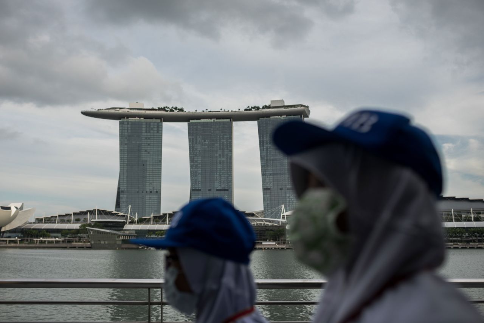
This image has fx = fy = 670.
please estimate depth for the blue baseball cap located at (371, 140)
(in m) Answer in a sentence.
Its depth is about 1.08 meters.
is the camera less than 2.3 meters away from the surface at (394, 190)
Yes or no?
yes
Measure the straight-line distance from the blue baseball cap located at (371, 140) to the face mask located at (319, 230). (in m) Tell me briefly.
Best guess: 0.17 meters.
Where along the depth axis is the surface at (308, 235), counting from the camera? (in m) Tell me briefly.
1.08 meters or so.
At what distance from the camera does the face mask located at (319, 230) appear? (in m) Tell me briefly.
Maybe 1.08 meters.
How much distance separates the camera from the surface at (193, 213)? (in m) Answer in a sentence.
The camera is 1.10 meters from the surface at (193, 213).
Depth of the surface at (210, 274) from the viewer? (in m) Tell me briefly.
Roughly 1.10 meters.
How far is the surface at (210, 274) from the surface at (193, 213)? (in m) Tell me briefly.
Somewhere around 0.10 meters.
